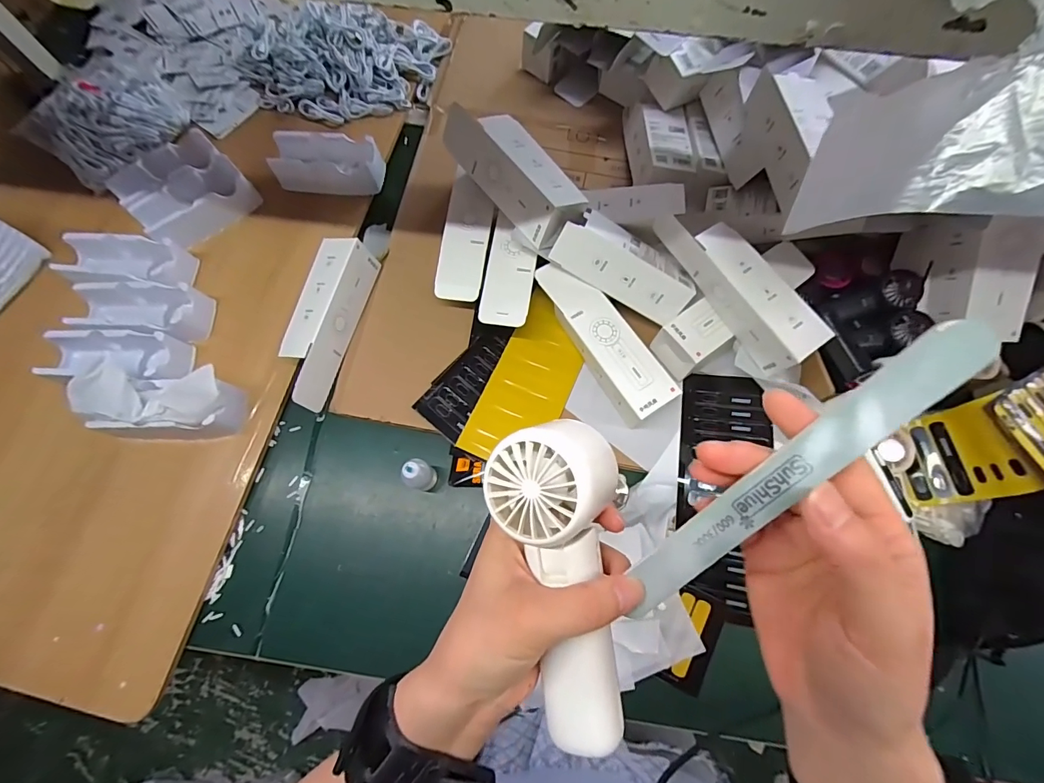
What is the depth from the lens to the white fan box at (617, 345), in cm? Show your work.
Opposite edges: (546, 264), (654, 413)
Actual size parallel to the image plane ~ 24.5 cm
Apparent size = sqrt((654 - 546)**2 + (413 - 264)**2) = 184 px
Focal length ~ 450 px
Distance = focal length * actual size / apparent size = 450 * 24.5 / 184 = 59.9 cm
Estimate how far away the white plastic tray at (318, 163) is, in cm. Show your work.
Opposite edges: (266, 159), (385, 167)
Actual size parallel to the image plane ~ 19.2 cm
Apparent size = sqrt((385 - 266)**2 + (167 - 159)**2) = 119 px
Distance = focal length * actual size / apparent size = 450 * 19.2 / 119 = 72.6 cm
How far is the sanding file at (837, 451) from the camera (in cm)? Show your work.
Opposite edges: (638, 579), (986, 327)
Actual size parallel to the image plane ~ 17.4 cm
Apparent size = sqrt((986 - 638)**2 + (579 - 327)**2) = 430 px
Distance = focal length * actual size / apparent size = 450 * 17.4 / 430 = 18.2 cm
